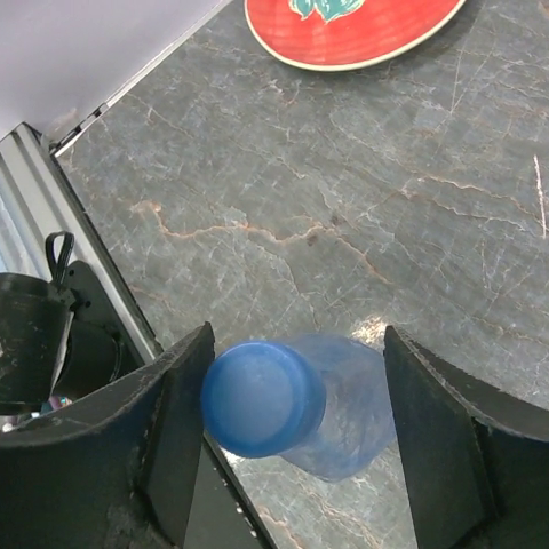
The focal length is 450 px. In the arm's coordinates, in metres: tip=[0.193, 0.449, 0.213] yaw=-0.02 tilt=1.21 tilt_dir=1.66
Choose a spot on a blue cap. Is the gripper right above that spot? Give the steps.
Blue cap: at (263, 395)
Spot straight below the gripper: (375, 388)
Error right in the image ≈ -0.003 m
Error up in the image ≈ -0.020 m
Image right, in the arm's axes = (cos(yaw), sin(yaw)) = (cos(-0.02), sin(-0.02)) = (1.000, -0.020)
Image up, in the arm's axes = (-sin(yaw), cos(yaw)) = (0.020, 1.000)
Move = error right * image right + error up * image up = -0.003 * (1.000, -0.020) + (-0.020) * (0.020, 1.000) = (-0.003, -0.020) m
New position = tip + move = (0.193, 0.449) + (-0.003, -0.020) = (0.190, 0.429) m
Distance to move = sqrt((-0.003)^2 + (-0.020)^2) = 0.02022 m
Lined up (within 0.02 m)? 0.02022 >= 0.02, so no
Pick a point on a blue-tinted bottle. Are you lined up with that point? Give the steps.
Blue-tinted bottle: at (303, 399)
Spot straight below the gripper: (375, 388)
Error right in the image ≈ 0.008 m, ignoring height (the point only appears left of the landing spot because of the viewpoint)
Error up in the image ≈ -0.021 m
Image right, in the arm's axes = (cos(yaw), sin(yaw)) = (cos(-0.02), sin(-0.02)) = (1.000, -0.020)
Image up, in the arm's axes = (-sin(yaw), cos(yaw)) = (0.020, 1.000)
Move = error right * image right + error up * image up = 0.008 * (1.000, -0.020) + (-0.021) * (0.020, 1.000) = (0.008, -0.021) m
New position = tip + move = (0.193, 0.449) + (0.008, -0.021) = (0.201, 0.428) m
Distance to move = sqrt(0.008^2 + (-0.021)^2) = 0.022 m
Lined up (within 0.02 m)? 0.022 >= 0.02, so no
